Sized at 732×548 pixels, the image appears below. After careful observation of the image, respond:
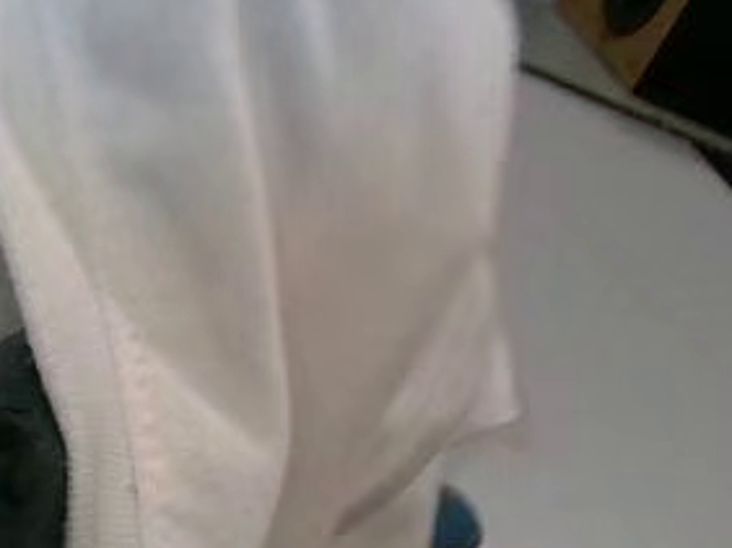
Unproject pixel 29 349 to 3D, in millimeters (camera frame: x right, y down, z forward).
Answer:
(-25, 6, 79)

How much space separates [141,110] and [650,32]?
34.46 inches

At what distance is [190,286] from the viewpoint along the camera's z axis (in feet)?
0.323

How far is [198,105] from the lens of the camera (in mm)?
102

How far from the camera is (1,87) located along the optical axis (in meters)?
0.100

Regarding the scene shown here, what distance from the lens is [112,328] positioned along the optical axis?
0.089 metres

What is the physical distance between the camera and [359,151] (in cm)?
12.0

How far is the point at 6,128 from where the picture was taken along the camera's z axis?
9.8 centimetres

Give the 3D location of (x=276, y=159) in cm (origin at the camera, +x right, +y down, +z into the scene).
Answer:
(-0.9, -1.2, 11.2)

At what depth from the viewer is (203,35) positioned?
0.104 metres

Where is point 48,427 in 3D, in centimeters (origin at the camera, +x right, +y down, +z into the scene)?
(-2.2, 1.1, 7.3)

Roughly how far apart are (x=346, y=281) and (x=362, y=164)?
0.014 meters

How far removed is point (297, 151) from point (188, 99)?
0.016m

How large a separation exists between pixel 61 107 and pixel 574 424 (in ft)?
1.000

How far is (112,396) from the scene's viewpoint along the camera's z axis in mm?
81

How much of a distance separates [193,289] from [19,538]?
36 mm

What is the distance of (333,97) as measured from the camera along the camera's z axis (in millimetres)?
117
